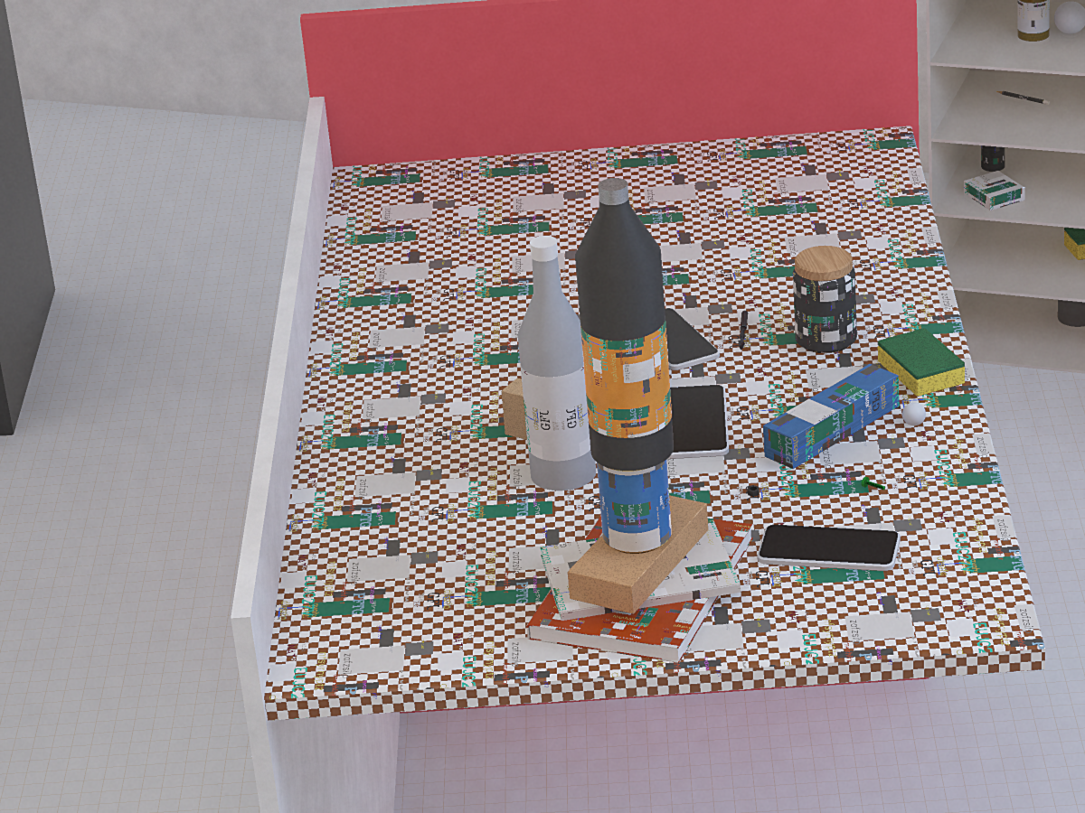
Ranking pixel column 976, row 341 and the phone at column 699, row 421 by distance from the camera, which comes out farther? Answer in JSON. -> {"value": "pixel column 976, row 341"}
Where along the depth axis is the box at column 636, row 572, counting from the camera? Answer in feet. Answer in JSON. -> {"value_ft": 10.7}
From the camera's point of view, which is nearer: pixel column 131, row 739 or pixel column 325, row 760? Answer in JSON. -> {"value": "pixel column 325, row 760"}
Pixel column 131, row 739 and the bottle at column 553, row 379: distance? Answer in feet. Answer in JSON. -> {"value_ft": 5.2}
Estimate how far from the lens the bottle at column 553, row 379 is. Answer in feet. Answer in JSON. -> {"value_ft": 11.4}
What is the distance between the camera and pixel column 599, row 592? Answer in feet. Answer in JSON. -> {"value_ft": 10.7}
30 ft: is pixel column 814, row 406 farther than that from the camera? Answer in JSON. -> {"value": false}
